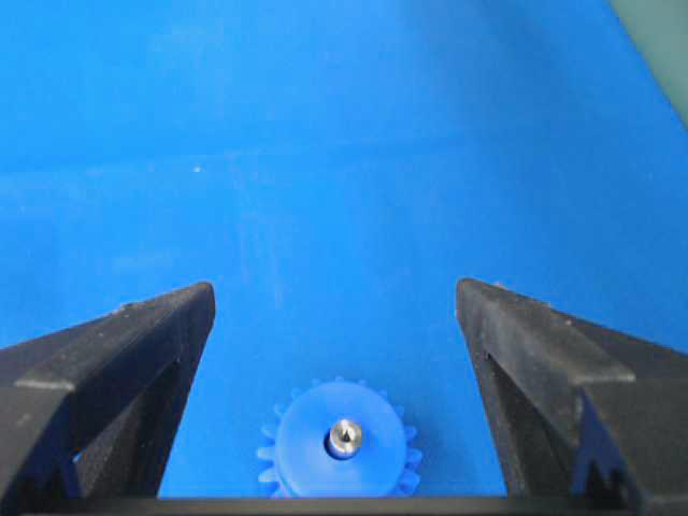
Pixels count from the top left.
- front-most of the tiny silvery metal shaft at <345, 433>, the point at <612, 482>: the point at <612, 482>
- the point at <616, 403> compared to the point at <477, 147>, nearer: the point at <616, 403>
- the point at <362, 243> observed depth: 14.1 in
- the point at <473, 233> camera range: 14.4 in
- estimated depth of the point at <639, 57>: 17.6 in
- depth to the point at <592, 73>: 17.2 in
